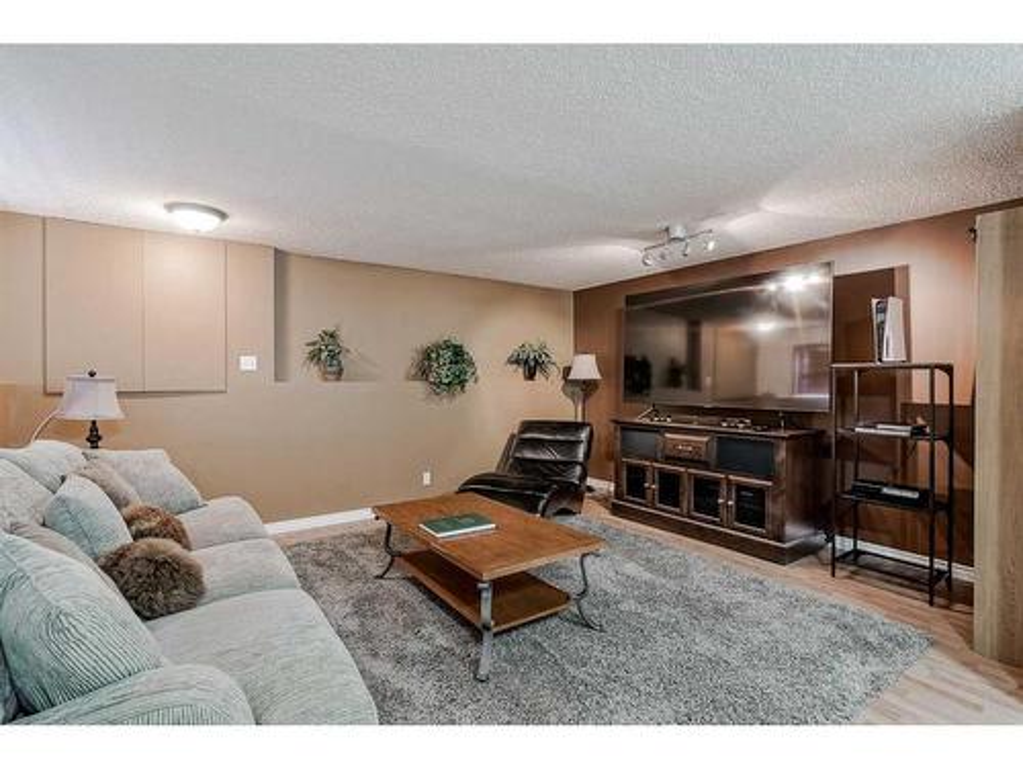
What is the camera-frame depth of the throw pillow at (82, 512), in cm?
169.7
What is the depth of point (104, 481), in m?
2.229
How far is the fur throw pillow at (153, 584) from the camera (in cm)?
165.7
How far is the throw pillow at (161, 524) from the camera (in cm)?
208.1
